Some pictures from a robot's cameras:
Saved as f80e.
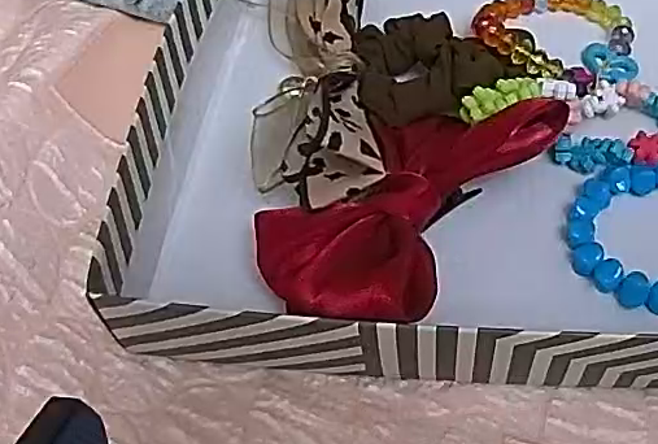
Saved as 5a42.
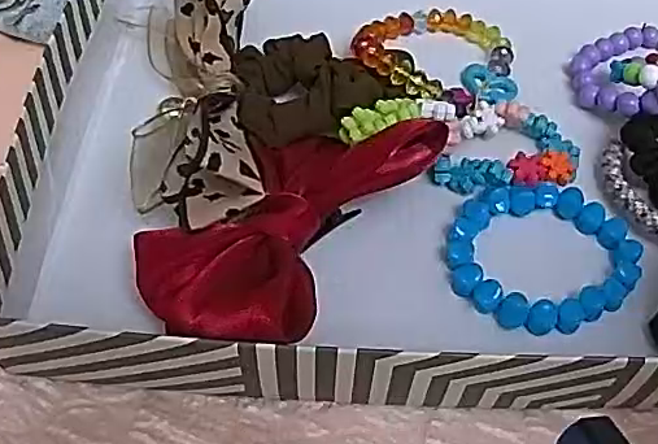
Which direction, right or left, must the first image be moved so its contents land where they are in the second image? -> left
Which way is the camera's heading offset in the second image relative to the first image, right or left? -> right
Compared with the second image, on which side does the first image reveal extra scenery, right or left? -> left
